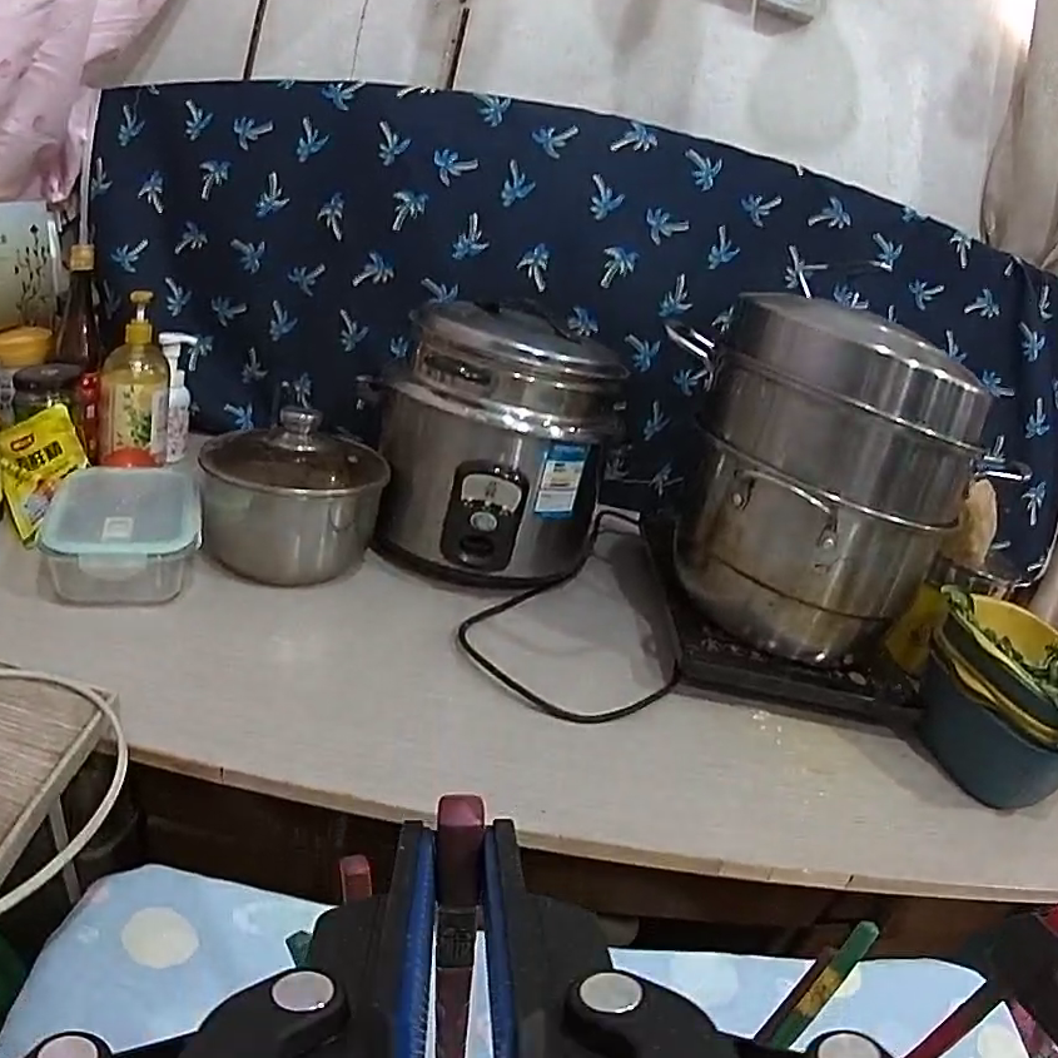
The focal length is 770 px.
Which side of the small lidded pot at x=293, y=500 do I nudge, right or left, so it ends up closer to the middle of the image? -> Left
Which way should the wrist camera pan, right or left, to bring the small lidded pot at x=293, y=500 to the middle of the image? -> Left
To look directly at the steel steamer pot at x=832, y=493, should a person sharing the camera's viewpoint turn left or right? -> Right
